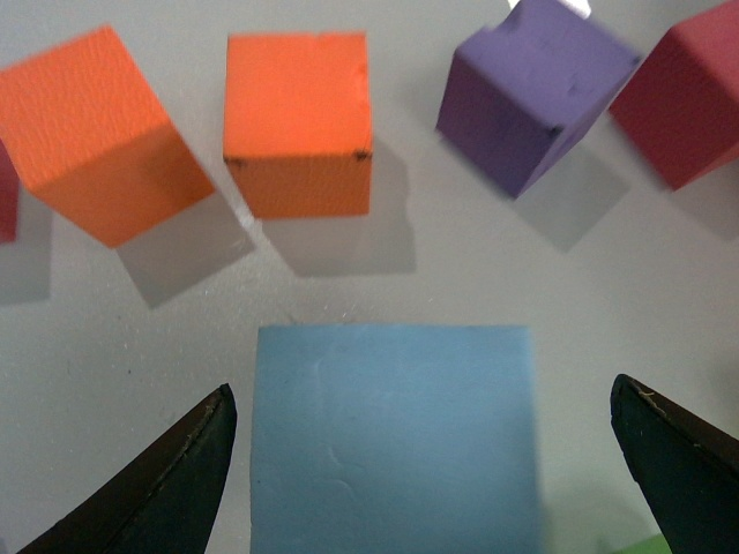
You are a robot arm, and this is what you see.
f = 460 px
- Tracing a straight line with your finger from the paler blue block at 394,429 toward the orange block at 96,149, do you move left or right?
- Left.
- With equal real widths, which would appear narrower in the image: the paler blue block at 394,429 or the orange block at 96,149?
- The orange block.
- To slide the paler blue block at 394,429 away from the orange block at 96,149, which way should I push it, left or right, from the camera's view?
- Right.
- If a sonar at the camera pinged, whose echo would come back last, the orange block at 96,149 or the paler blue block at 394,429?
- The orange block.
